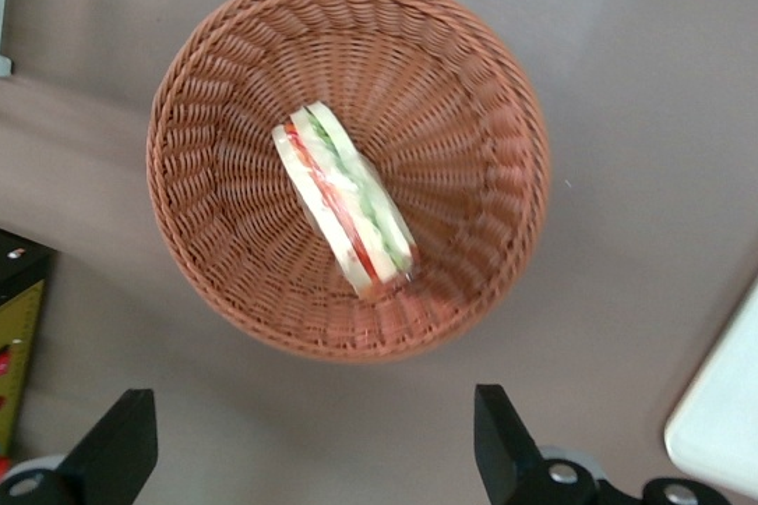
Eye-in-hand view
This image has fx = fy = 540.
Q1. If a robot planned a grasp for the basket at (426,89) assuming it was the size of the sandwich, would it underestimate or overestimate the object's width?
A1. underestimate

Q2. If the arm's fingers were set just wide enough for the sandwich, would they be too narrow for the basket at (426,89)?
A2. yes

